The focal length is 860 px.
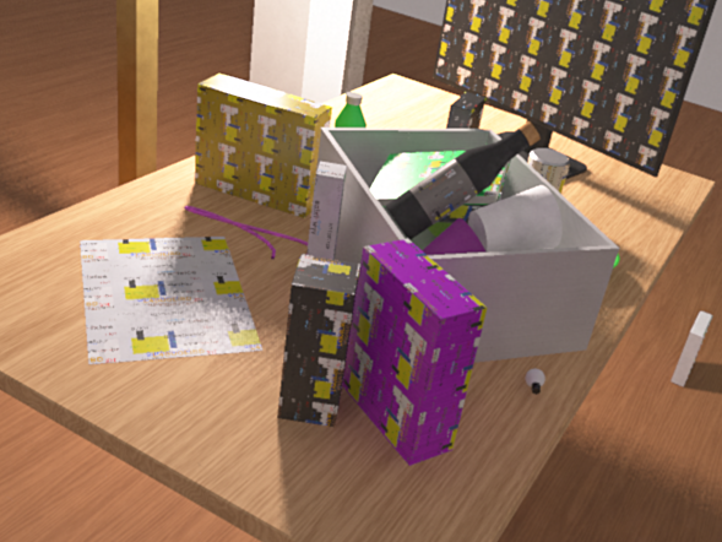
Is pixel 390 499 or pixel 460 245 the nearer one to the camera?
pixel 390 499

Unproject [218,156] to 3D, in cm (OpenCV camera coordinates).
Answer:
(-23.7, -19.2, 145.3)

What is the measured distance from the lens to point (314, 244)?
1212mm

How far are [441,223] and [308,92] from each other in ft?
5.067

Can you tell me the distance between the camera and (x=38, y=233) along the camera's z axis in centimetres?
129.3

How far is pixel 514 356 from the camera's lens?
1173 millimetres

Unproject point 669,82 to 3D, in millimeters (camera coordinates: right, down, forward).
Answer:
(561, -342, 1524)

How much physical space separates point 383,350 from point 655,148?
866 millimetres

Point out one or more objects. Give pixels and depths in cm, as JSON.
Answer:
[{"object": "box", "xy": [326, 210], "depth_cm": 118.3}]

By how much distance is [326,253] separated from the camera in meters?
1.217

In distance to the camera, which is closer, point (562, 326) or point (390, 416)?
point (390, 416)

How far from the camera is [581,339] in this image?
1199 millimetres

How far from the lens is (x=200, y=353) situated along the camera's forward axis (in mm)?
1097

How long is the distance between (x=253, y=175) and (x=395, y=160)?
0.256 meters

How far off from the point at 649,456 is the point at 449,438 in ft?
5.190

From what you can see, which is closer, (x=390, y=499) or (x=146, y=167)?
(x=390, y=499)

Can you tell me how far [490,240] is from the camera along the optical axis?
1135 mm

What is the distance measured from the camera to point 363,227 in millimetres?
1188
